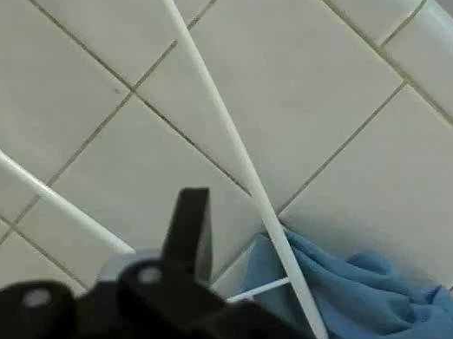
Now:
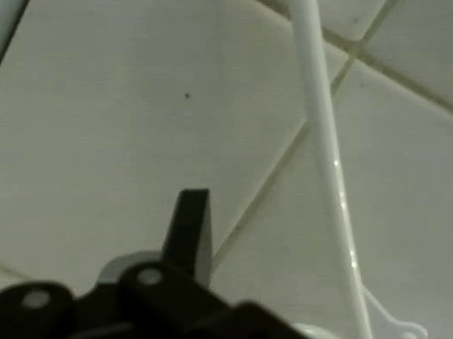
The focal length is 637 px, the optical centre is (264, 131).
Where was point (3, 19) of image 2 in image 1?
out of view
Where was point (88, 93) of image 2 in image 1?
out of view
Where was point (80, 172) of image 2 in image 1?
out of view
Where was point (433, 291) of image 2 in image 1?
[14, 105]
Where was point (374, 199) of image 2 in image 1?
out of view
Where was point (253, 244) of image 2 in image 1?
out of view
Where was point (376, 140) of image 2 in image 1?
out of view
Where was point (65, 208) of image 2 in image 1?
out of view
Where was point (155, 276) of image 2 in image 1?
on the gripper
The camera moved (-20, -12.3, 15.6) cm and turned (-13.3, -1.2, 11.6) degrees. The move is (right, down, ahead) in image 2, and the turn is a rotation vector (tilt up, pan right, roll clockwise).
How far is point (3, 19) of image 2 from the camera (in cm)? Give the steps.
Same point in image 1: out of view, so can't triangulate
Depth: about 16.5 cm
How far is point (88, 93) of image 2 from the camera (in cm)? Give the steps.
Same point in image 1: out of view, so can't triangulate
Depth: about 17.2 cm
